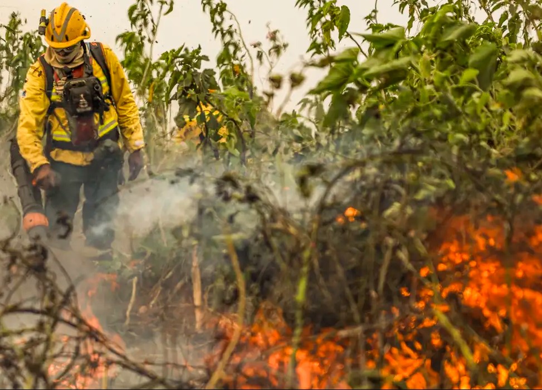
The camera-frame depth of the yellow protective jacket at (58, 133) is 16.2 feet.
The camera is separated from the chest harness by 15.9 feet.
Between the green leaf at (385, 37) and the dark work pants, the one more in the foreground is the green leaf.
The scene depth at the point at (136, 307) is 12.5 feet.
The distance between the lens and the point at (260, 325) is 11.6 feet.
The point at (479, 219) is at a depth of 11.7 feet.
